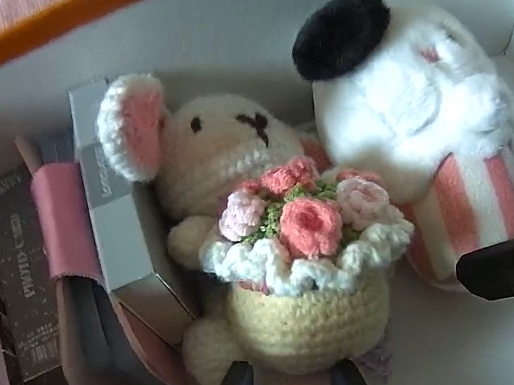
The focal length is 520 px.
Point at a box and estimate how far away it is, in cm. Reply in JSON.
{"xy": [147, 282], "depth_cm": 14.3}
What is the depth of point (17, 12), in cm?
20.9
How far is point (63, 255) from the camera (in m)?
0.14
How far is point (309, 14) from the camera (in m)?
0.19
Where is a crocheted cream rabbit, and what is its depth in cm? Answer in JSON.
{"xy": [213, 143], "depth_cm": 17.7}
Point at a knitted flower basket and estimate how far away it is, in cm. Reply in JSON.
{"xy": [306, 247], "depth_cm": 14.0}
